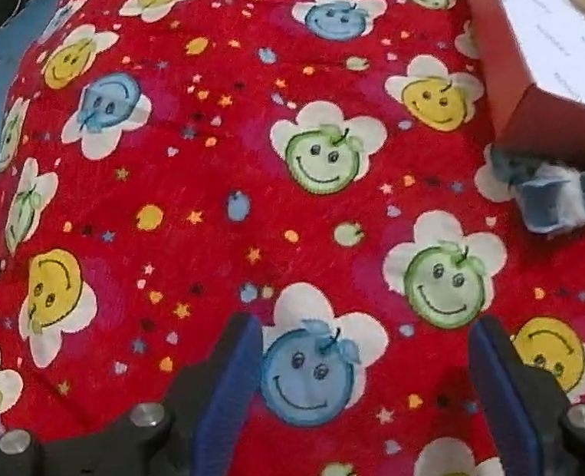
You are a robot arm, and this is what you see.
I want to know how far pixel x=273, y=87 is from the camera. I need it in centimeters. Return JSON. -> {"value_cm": 17.1}
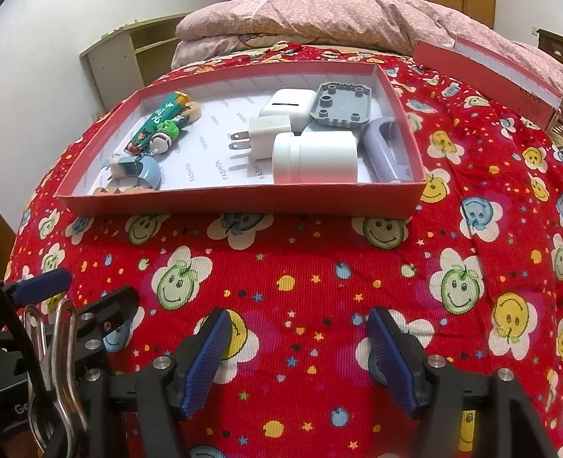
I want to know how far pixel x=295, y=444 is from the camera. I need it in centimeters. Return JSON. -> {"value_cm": 8.5}
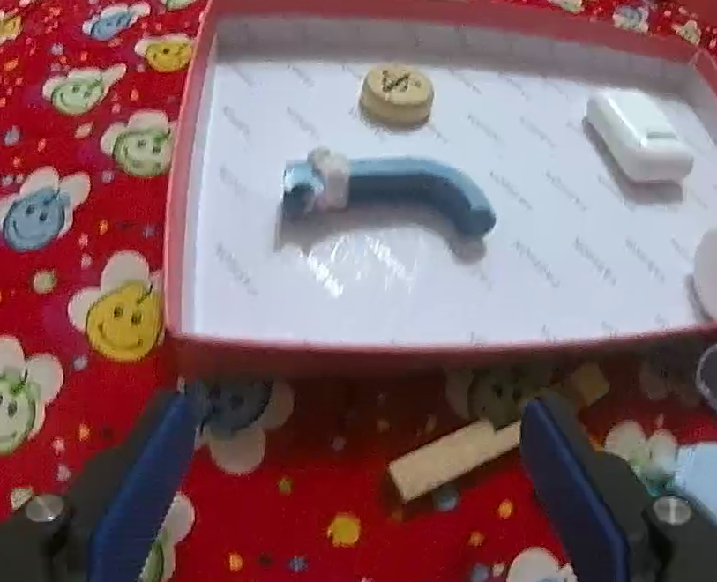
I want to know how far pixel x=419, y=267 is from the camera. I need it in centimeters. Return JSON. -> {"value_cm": 18.4}
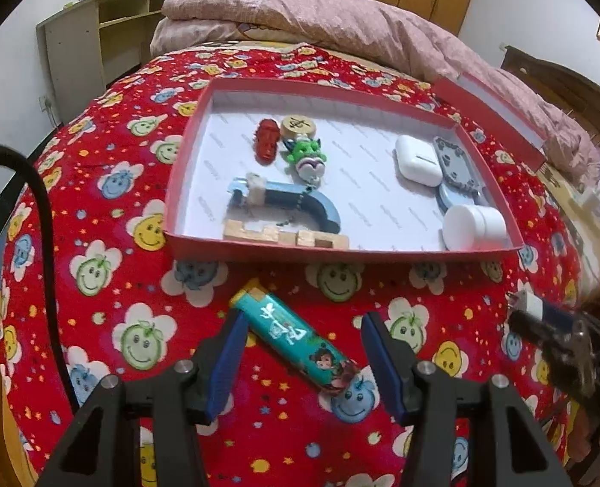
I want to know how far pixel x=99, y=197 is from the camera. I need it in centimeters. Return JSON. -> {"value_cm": 15.6}
